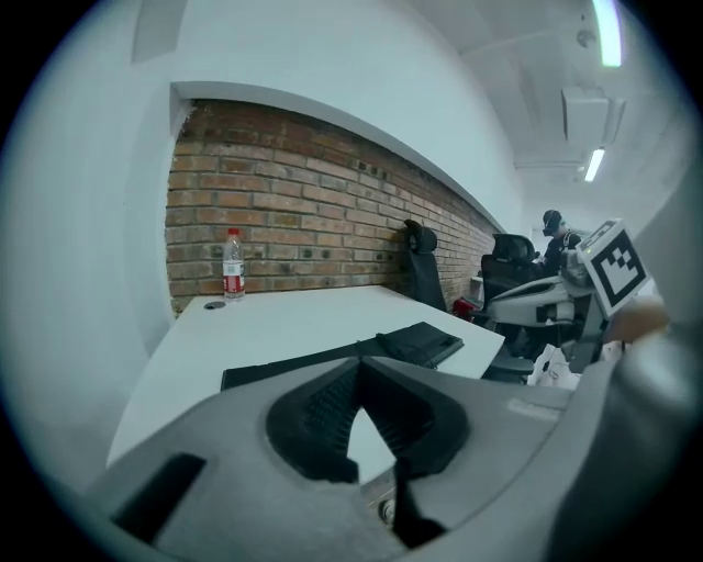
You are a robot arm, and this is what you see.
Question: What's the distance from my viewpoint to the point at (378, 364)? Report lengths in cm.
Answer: approx. 9.5 centimeters

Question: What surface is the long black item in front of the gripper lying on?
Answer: A white tabletop

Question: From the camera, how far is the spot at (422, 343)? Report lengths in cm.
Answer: approx. 31.9 centimeters

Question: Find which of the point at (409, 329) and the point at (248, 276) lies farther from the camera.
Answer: the point at (248, 276)

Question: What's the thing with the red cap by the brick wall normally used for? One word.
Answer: Drinking

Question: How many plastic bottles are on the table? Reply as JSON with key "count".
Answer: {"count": 1}

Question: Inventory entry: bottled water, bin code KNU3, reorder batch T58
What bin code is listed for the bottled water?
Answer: The bin code for the bottled water is KNU3.

